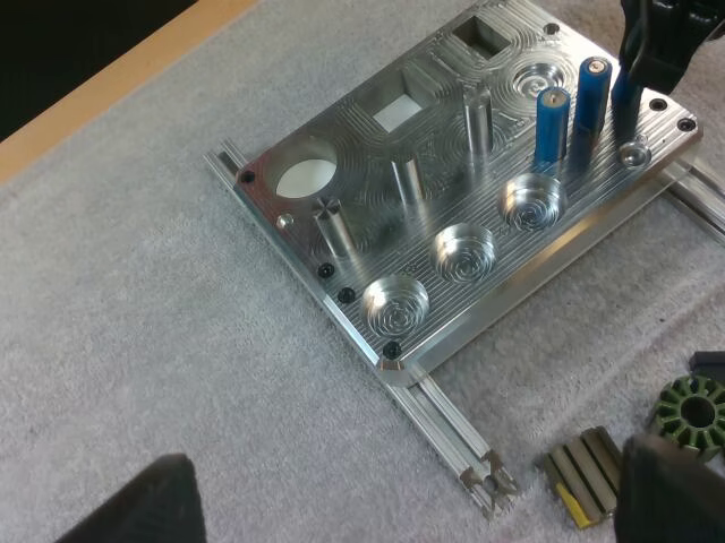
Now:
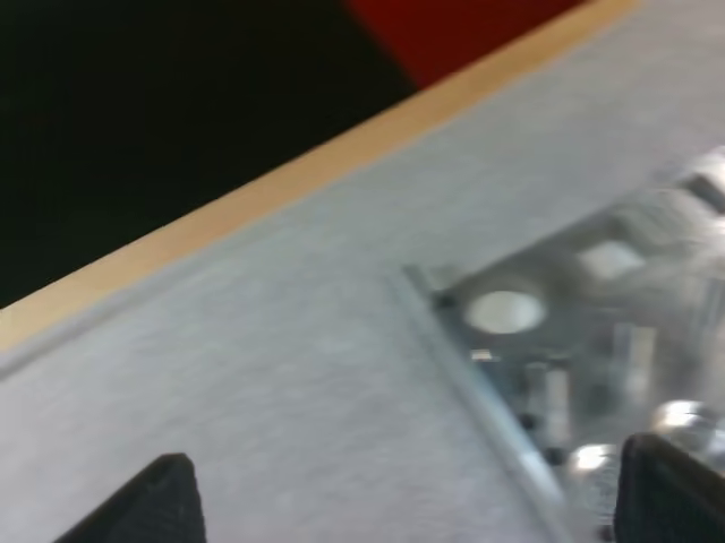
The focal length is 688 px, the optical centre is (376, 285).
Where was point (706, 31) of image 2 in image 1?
out of view
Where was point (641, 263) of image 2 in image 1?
[423, 108]
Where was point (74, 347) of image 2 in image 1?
out of view
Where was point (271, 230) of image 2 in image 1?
[88, 141]
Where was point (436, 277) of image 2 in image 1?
[249, 159]
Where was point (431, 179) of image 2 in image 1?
[239, 65]
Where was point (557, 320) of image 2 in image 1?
[348, 175]
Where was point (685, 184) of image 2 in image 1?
[457, 29]
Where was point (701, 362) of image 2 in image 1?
[472, 189]
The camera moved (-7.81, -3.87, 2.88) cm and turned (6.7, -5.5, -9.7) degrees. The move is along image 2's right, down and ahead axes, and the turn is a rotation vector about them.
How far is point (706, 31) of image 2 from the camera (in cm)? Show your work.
Same point in image 1: out of view, so can't triangulate
Depth by eye ≈ 60.7 cm
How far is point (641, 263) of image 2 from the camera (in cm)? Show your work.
Same point in image 1: (423, 108)
Lens distortion: small
Without the rotation = (423, 108) rotated by (-6.7, 5.5, 9.7) degrees = (510, 205)
Disparity in x = 510 - 641 = -131 px
Pixels from centre = 510 - 376 = 134 px
Depth = (focal length · move right - pixels from centre · move ahead) / disparity = (688 · (-7.81) - 134 · 2.88) / (-131) = (-5373.28 - 385.92) / (-131) = -5759.2 / (-131) = 44.0 cm
